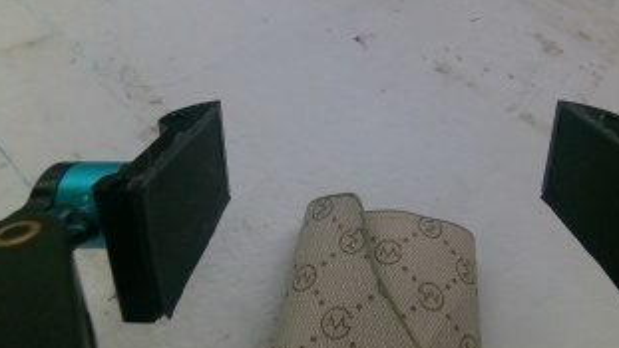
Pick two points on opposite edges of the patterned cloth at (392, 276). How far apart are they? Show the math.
Actual size ≈ 5.9 cm
Edge pixels: (293, 276), (476, 276)
Size in pixels = 476 − 293 = 183 px
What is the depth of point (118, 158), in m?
0.183
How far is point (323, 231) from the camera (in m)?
0.139
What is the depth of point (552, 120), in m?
0.220
